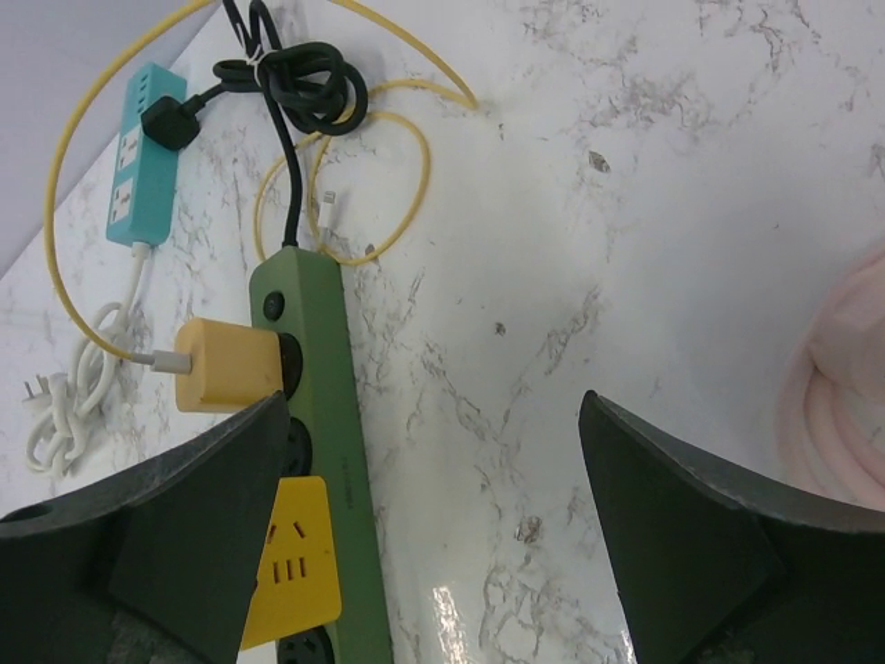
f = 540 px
Tell me where the yellow plug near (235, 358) is, measured from the fingertips: x, y, z in metres, camera axes x right, y down, z forward.
Answer:
(-0.093, -0.009, 0.102)
Express the location of the socket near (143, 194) relative to the camera as a 3D vector in metres, with the axes being x right, y down, z forward.
Answer:
(-0.241, -0.113, 0.436)
